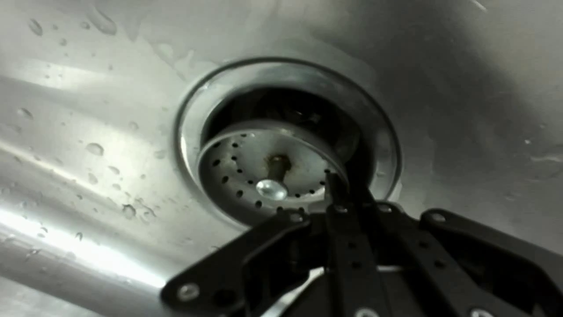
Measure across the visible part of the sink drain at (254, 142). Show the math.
Actual span ≈ 10.6 cm
Opposite edges: (181, 157), (385, 116)
Span in pixels = √((385 - 181)² + (157 - 116)²) = 208 px
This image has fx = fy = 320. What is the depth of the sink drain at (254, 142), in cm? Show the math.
Depth = focal length × actual span / span in pixels = 320 × 10.6 / 208 = 16.3 cm
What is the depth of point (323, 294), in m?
0.086
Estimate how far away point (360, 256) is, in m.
0.092
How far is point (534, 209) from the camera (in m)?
0.153
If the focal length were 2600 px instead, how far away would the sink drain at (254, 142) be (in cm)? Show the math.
Depth = focal length × actual span / span in pixels = 2600 × 10.6 / 208 = 132.5 cm
